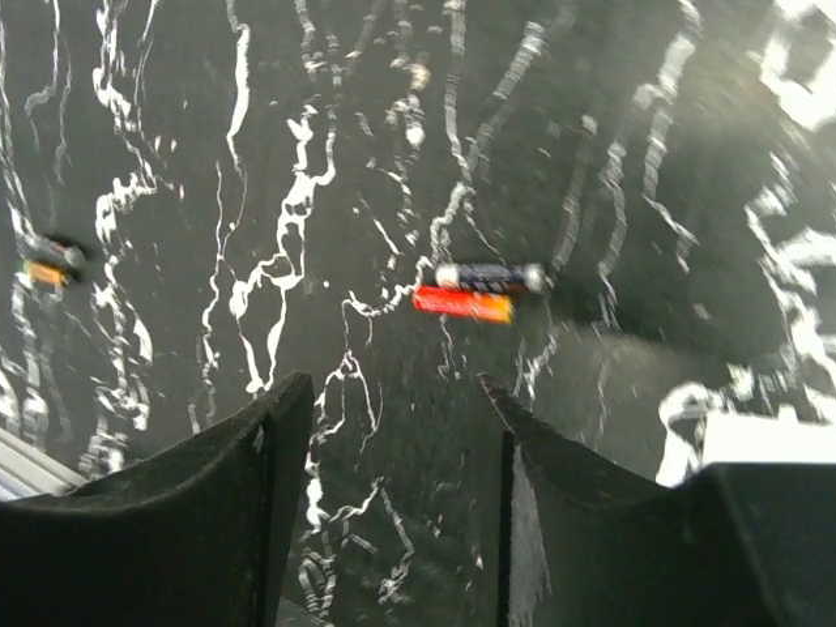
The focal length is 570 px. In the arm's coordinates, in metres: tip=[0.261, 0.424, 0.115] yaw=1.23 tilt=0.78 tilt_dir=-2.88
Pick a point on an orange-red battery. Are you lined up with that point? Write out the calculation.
Orange-red battery: at (433, 299)
Going straight down, the gripper lands at: (500, 316)
Offset right in the image: about -0.030 m
Offset up in the image: about 0.003 m
Image right, in the arm's axes = (cos(yaw), sin(yaw)) = (cos(1.23), sin(1.23)) = (0.334, 0.942)
Image up, in the arm's axes = (-sin(yaw), cos(yaw)) = (-0.942, 0.334)
Move = offset right * image right + offset up * image up = -0.030 * (0.334, 0.942) + 0.003 * (-0.942, 0.334) = (-0.013, -0.027) m
New position = tip + move = (0.261, 0.424) + (-0.013, -0.027) = (0.248, 0.397) m
Distance to move = sqrt((-0.013)^2 + (-0.027)^2) = 0.030 m
Lined up (within 0.02 m)? 0.030 >= 0.02, so no
